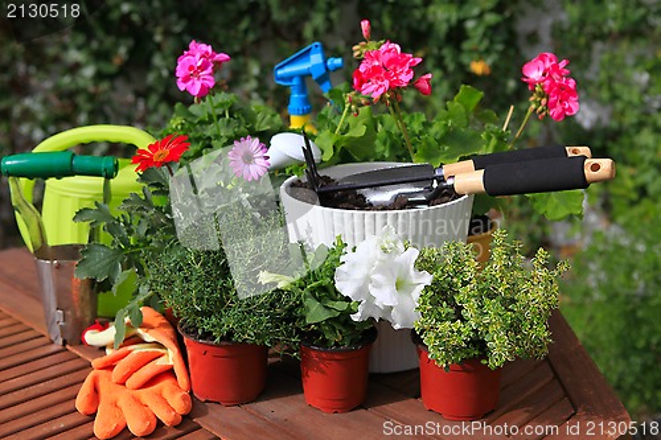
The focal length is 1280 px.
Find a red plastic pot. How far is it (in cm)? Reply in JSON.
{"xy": [226, 370], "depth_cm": 141.4}
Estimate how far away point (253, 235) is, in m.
1.429
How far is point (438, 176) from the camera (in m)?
1.412
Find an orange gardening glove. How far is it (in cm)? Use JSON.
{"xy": [131, 403], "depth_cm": 140.8}
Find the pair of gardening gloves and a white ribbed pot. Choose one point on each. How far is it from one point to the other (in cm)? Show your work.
Pair of gardening gloves: at (136, 379), depth ≈ 144.7 cm
White ribbed pot: at (373, 223), depth ≈ 140.1 cm
Difference across the image ≈ 31.8 cm
Depth difference = 144.7 - 140.1 = 4.6 cm
Straight-line distance = √(difference across the image² + depth difference²) = √(31.8² + 4.6²) = 32.1 cm
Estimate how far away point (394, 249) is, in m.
1.354
